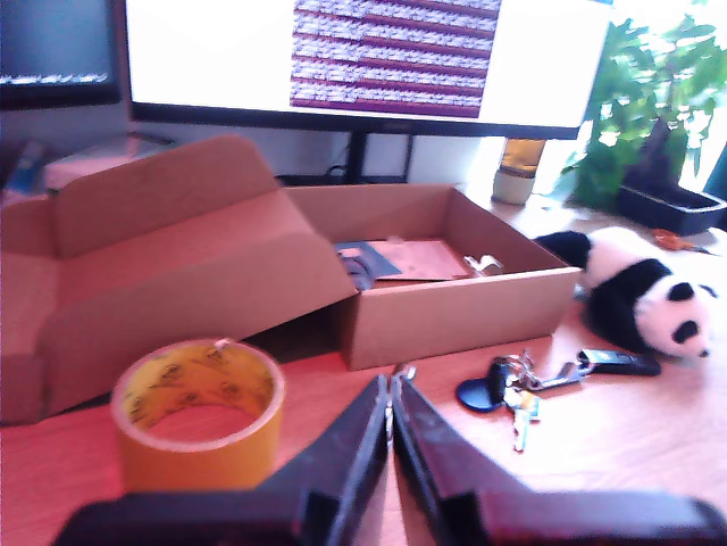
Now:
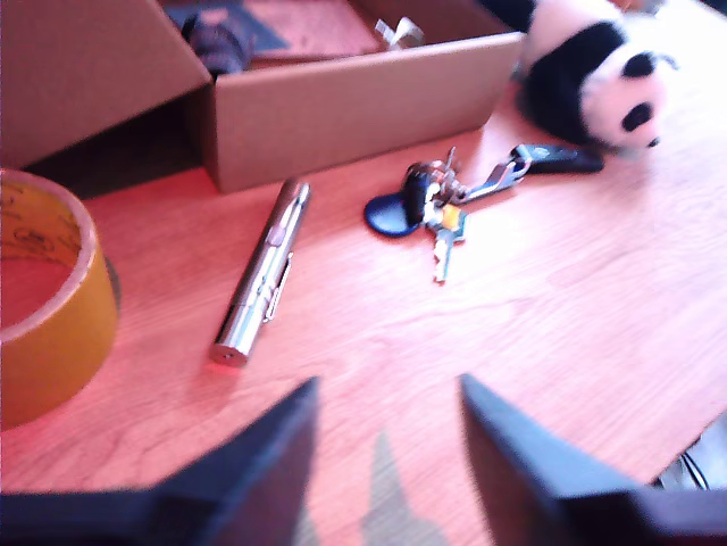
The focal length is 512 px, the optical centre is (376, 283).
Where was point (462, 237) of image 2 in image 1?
[538, 417]
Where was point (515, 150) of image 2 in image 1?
[581, 353]
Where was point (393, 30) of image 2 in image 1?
[478, 263]
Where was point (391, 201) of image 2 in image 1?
[477, 384]
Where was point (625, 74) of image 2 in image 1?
[670, 298]
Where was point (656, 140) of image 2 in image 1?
[705, 352]
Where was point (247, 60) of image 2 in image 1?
[373, 281]
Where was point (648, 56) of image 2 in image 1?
[688, 285]
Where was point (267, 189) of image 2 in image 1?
[383, 369]
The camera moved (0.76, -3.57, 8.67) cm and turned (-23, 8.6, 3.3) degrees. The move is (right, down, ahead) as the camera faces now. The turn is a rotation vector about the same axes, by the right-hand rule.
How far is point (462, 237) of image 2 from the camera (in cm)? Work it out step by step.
Match in image 1: (538, 417)
Lens distortion: small
Corrected for the turn = (538, 417) rotated by (23, -8.6, -3.3) degrees = (455, 200)
Shift in y = 200 − 237 = -37 px
Pixels from centre = 200 − 283 = -83 px
Depth = (focal length × move down − pixels from centre × move ahead) ÷ shift = (512 × (-3.57) − (-83) × 8.67) ÷ (-37) = (-1827.84 − (-719.61)) ÷ (-37) = -1108.23 ÷ (-37) = 30.0 cm
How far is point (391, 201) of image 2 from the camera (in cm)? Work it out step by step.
Match in image 1: (477, 384)
Lens distortion: small
Corrected for the turn = (477, 384) rotated by (23, -8.6, -3.3) degrees = (398, 172)
Shift in y = 172 − 201 = -29 px
Pixels from centre = 172 − 283 = -111 px
Depth = (focal length × move down − pixels from centre × move ahead) ÷ shift = (512 × (-3.57) − (-111) × 8.67) ÷ (-29) = (-1827.84 − (-962.37)) ÷ (-29) = -865.47 ÷ (-29) = 29.8 cm
